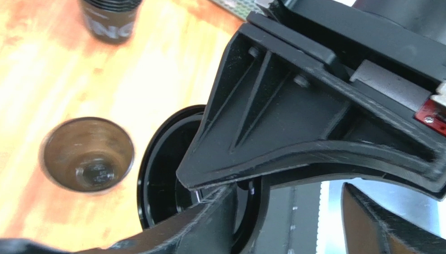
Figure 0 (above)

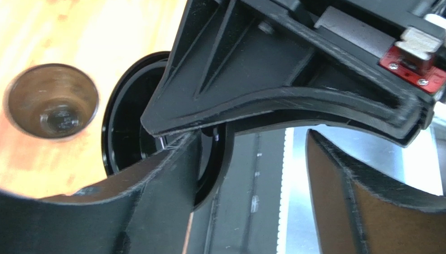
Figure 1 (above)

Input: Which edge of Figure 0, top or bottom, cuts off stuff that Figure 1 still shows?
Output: bottom
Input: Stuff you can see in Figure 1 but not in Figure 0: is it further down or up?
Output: down
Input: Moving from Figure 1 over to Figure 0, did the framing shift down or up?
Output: up
